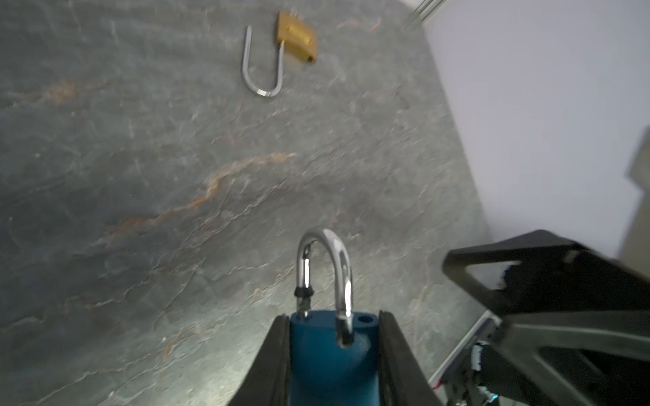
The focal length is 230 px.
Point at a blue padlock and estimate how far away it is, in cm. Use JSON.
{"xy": [335, 339], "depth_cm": 8.2}
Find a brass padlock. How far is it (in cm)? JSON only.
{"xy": [296, 34], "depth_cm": 29.8}
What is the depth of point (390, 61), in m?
0.47
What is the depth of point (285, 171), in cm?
25.6
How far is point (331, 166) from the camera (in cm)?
29.8
